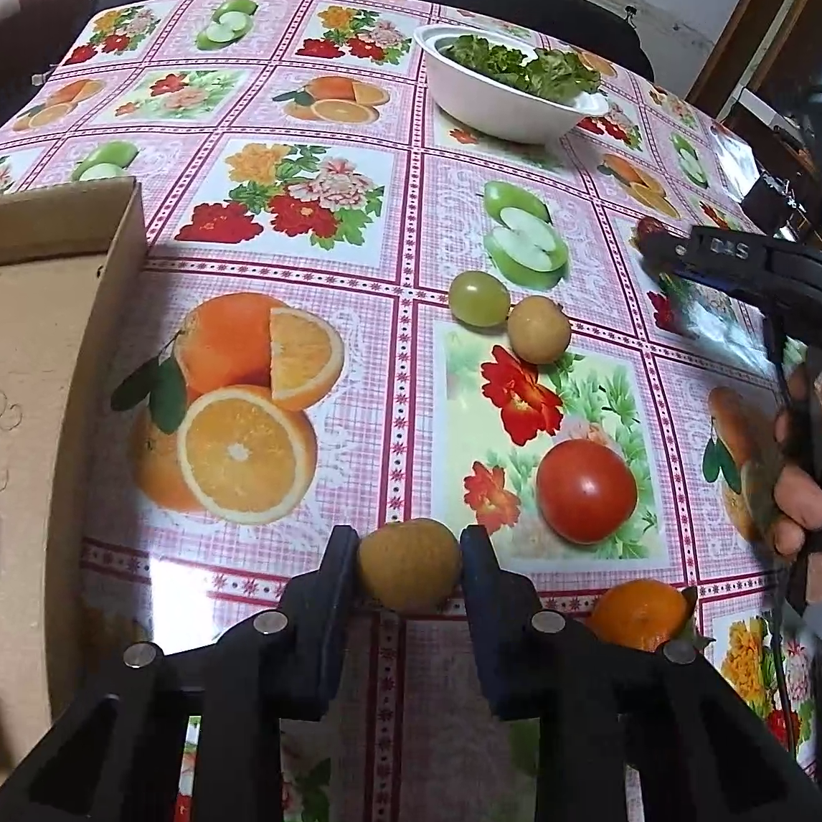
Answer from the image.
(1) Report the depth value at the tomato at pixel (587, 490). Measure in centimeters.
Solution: 12.7 centimeters
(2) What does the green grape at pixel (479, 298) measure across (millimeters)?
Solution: 25 millimeters
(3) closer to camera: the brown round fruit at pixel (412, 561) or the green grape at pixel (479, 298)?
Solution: The brown round fruit
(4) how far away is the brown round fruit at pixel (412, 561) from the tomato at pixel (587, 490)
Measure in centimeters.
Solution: 5.8 centimeters
